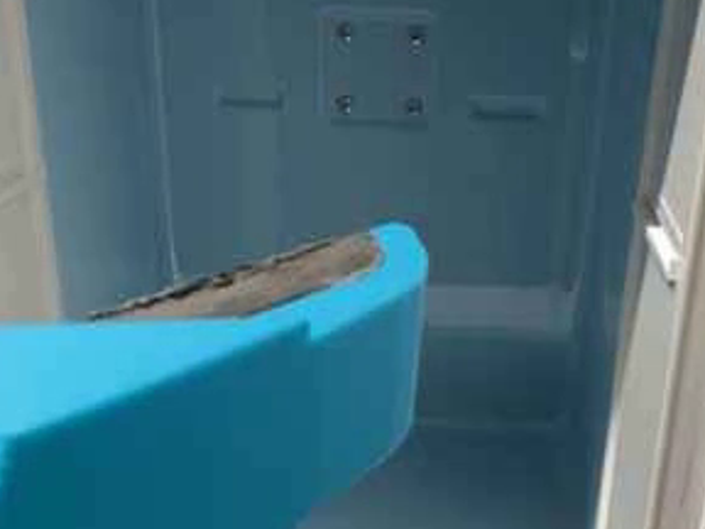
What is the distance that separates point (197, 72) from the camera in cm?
45.4

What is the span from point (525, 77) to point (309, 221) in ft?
0.360

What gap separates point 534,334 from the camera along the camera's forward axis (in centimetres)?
47.5

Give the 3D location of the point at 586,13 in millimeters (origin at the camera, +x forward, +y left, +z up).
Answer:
(425, -92, 97)

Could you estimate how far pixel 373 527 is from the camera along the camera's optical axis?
455mm

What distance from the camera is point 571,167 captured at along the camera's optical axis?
44.6 centimetres

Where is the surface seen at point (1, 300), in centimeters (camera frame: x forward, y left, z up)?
(36.3, 11.5, -1.3)

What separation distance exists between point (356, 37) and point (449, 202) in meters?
0.077

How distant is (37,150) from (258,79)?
4.20 inches

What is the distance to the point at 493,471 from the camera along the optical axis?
0.482 m

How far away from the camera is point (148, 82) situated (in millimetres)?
457

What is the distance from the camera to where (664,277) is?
306 millimetres

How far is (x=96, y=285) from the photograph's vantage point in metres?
0.423

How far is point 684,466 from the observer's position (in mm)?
295

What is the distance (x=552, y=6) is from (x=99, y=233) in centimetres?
19.7

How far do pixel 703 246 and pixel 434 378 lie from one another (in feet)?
0.750

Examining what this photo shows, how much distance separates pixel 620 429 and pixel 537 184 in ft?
0.430

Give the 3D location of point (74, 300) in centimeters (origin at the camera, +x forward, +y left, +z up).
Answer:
(40.8, 10.3, -1.4)
